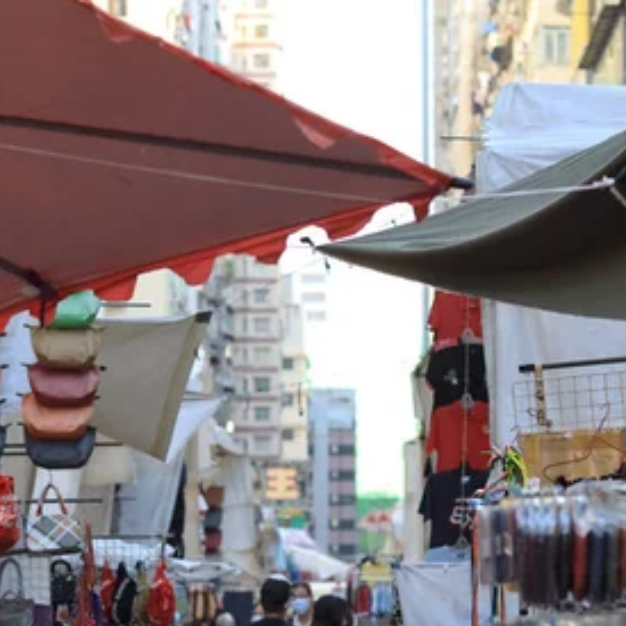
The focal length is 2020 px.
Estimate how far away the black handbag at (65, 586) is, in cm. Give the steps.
Edge pixels: (62, 559), (62, 605)
True span ≈ 33.4 cm
Apparent span = 605 - 559 = 46 px
Depth = focal length * true span / apparent span = 2020 * 33.4 / 46 = 1466.7 cm
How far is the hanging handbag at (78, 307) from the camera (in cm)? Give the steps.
Edge pixels: (54, 309), (100, 309)
True span ≈ 29.9 cm
Apparent span = 100 - 54 = 46 px
Depth = focal length * true span / apparent span = 2020 * 29.9 / 46 = 1313.0 cm
